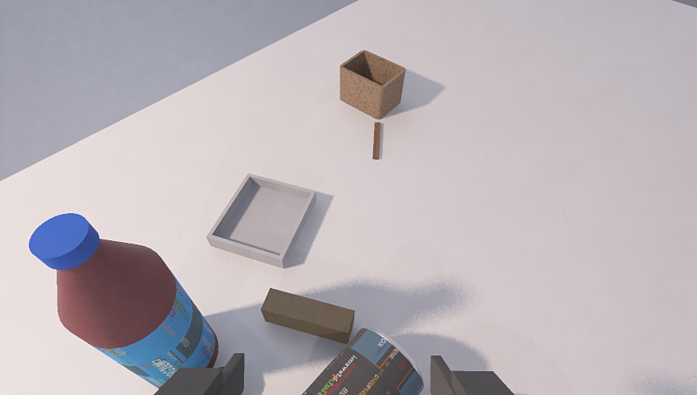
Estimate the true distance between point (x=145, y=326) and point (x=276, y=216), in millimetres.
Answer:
241
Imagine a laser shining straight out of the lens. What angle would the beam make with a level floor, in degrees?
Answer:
52
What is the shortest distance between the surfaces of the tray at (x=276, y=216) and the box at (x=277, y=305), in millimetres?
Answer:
39
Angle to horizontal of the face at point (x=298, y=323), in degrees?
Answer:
89
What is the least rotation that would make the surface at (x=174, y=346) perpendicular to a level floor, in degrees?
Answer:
0
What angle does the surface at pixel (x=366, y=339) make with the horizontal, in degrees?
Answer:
38
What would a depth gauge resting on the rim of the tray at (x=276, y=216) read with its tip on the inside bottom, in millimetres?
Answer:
16
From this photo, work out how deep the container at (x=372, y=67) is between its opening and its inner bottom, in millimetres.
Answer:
56
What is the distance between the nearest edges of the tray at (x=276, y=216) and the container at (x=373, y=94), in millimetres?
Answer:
189
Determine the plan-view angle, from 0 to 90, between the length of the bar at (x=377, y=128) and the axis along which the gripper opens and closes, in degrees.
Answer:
86
